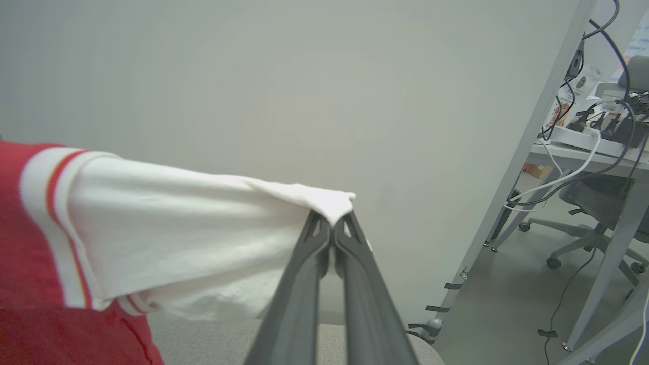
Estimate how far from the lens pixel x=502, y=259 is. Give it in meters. 1.545m
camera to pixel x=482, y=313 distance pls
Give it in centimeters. 116.0cm
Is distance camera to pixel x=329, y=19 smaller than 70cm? yes
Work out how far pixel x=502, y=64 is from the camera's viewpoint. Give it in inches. 14.6in
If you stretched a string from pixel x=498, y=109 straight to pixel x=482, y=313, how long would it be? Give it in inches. 45.9in
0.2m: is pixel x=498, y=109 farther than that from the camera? yes
